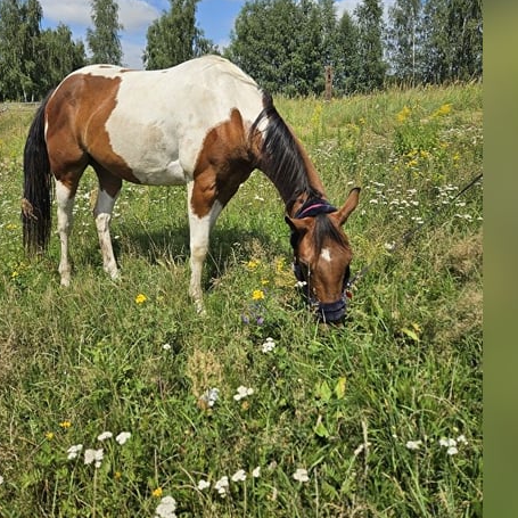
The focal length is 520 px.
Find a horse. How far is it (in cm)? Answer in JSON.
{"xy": [175, 151], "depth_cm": 332.9}
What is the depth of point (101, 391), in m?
2.218
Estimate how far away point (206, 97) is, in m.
3.177
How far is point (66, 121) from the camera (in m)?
3.650
